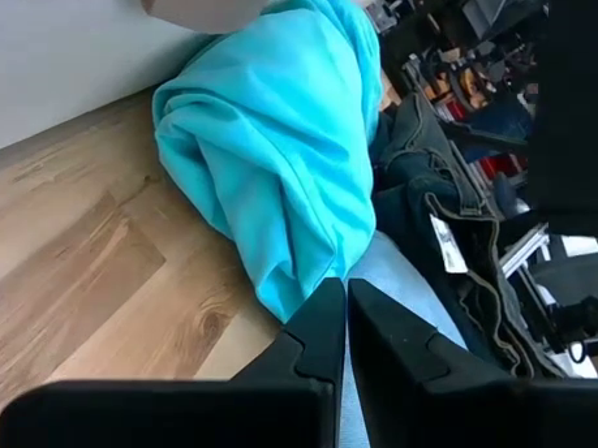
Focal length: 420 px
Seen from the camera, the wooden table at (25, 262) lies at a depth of 13.9 cm.
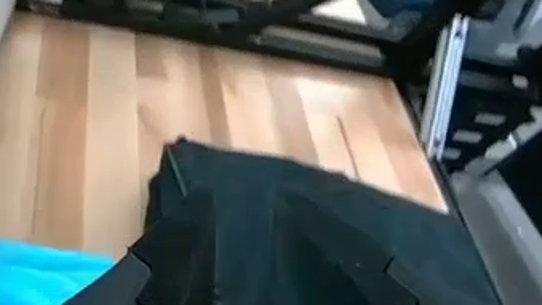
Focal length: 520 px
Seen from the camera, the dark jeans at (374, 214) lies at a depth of 42.5 cm.
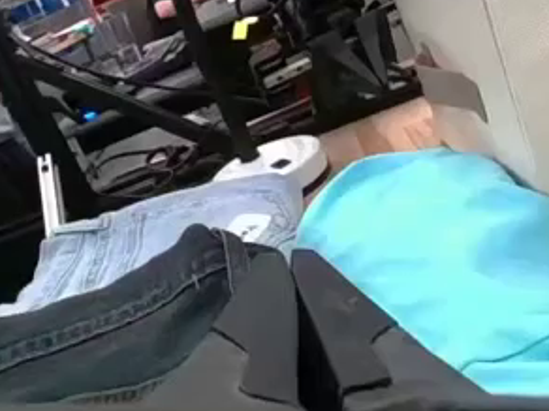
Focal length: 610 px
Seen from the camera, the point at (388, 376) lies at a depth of 6.4 cm.
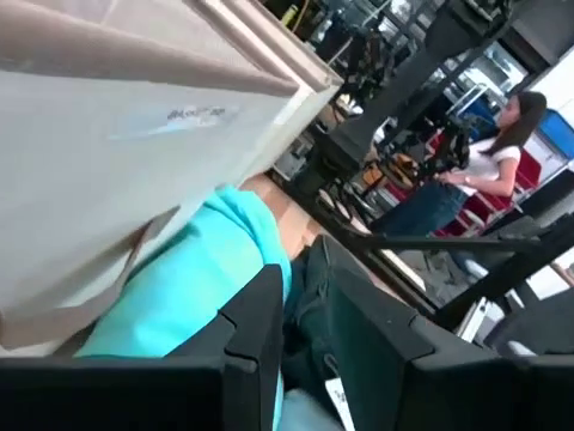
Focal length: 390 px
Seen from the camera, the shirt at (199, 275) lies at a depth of 27.2 cm.
